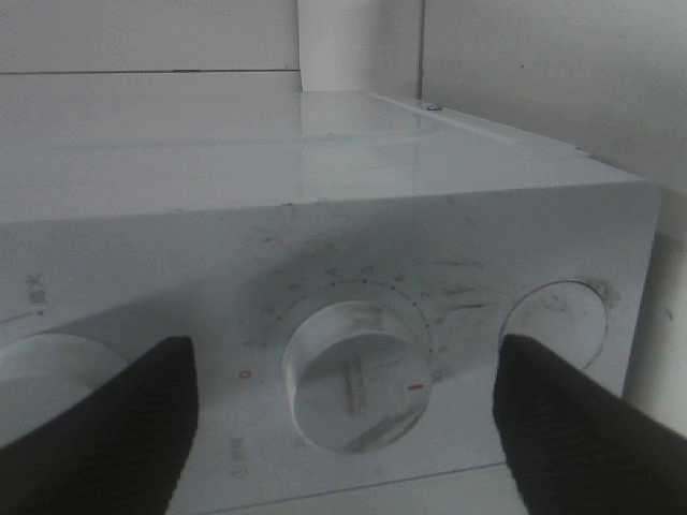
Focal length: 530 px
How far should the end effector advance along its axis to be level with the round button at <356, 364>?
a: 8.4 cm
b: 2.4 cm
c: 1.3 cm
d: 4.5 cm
c
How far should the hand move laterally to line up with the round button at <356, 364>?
right by 0.3 cm
